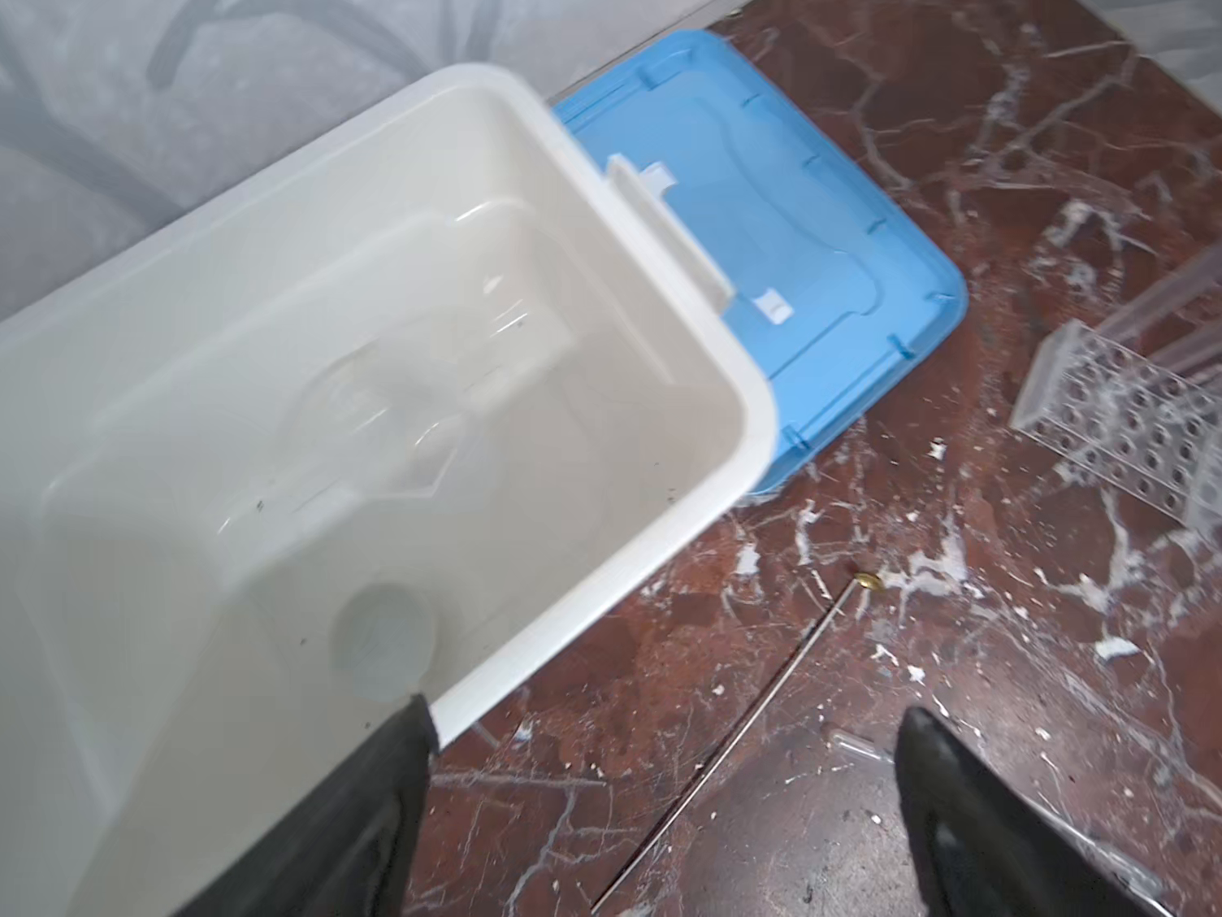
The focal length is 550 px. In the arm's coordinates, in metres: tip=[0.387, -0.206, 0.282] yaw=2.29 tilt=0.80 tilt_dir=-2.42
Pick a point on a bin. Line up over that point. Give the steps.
Bin: pixel (603, 584)
Spot straight below the gripper: (656, 659)
Gap right in the image ≈ -0.019 m
Gap up in the image ≈ 0.031 m
Image right, in the arm's axes = (cos(yaw), sin(yaw)) = (cos(2.29), sin(2.29)) = (-0.659, 0.752)
Image up, in the arm's axes = (-sin(yaw), cos(yaw)) = (-0.752, -0.659)
Move = gap right * image right + gap up * image up = -0.019 * (-0.659, 0.752) + 0.031 * (-0.752, -0.659) = (-0.011, -0.035) m
Goal = tip + move = (0.387, -0.206) + (-0.011, -0.035) = (0.376, -0.241) m
Length of the move = sqrt((-0.011)^2 + (-0.035)^2) = 0.037 m
Lined up already (within 0.02 m)? 0.037 >= 0.02, so no
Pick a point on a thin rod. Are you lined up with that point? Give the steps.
Thin rod: pixel (778, 684)
Spot straight below the gripper: (656, 659)
Gap right in the image ≈ 0.077 m
Gap up in the image ≈ -0.014 m
Image right, in the arm's axes = (cos(yaw), sin(yaw)) = (cos(2.29), sin(2.29)) = (-0.659, 0.752)
Image up, in the arm's axes = (-sin(yaw), cos(yaw)) = (-0.752, -0.659)
Move = gap right * image right + gap up * image up = 0.077 * (-0.659, 0.752) + (-0.014) * (-0.752, -0.659) = (-0.040, 0.067) m
Goal = tip + move = (0.387, -0.206) + (-0.040, 0.067) = (0.347, -0.139) m
Length of the move = sqrt((-0.040)^2 + 0.067^2) = 0.078 m
Lined up (within 0.02 m)? 0.078 >= 0.02, so no
